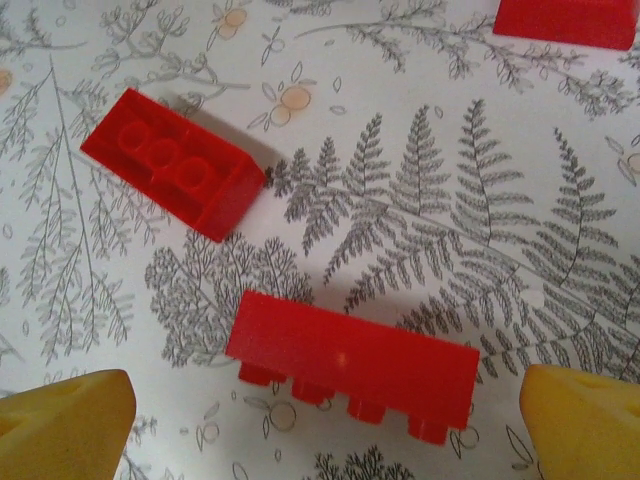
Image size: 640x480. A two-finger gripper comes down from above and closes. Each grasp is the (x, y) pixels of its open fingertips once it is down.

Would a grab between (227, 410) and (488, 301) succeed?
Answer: Yes

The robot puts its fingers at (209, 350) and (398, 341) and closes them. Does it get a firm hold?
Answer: No

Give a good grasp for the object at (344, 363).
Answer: [[333, 443], [371, 288]]

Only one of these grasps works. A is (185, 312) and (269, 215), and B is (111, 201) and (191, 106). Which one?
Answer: B

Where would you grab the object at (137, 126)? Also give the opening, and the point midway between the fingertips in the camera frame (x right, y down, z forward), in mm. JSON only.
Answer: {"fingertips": [[141, 228], [222, 119]], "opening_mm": 54, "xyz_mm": [-56, -27, 156]}

